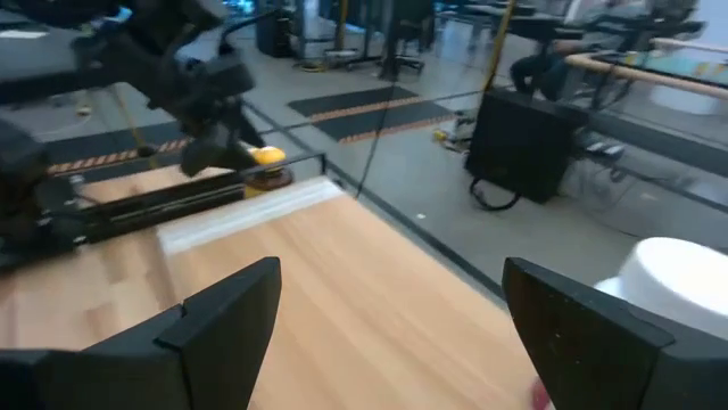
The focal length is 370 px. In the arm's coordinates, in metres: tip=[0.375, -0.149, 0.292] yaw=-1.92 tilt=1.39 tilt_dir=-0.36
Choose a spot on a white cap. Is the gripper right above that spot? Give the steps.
White cap: pixel (671, 283)
Where the gripper would land: below the picture
Error right in the picture ≈ 0.120 m
Error up in the picture ≈ 0.030 m
Picture right, in the arm's axes = (cos(yaw), sin(yaw)) = (cos(-1.92), sin(-1.92)) = (-0.342, -0.940)
Picture up, in the arm's axes = (-sin(yaw), cos(yaw)) = (0.940, -0.342)
Move = error right × picture right + error up × picture up = 0.120 × (-0.342, -0.940) + 0.030 × (0.940, -0.342) = (-0.013, -0.123) m
Goal = tip + move = (0.375, -0.149) + (-0.013, -0.123) = (0.362, -0.272) m
Length of the move = √((-0.013)² + (-0.123)²) = 0.124 m
Lined up (within 0.02 m)? 0.124 ≥ 0.02, so no
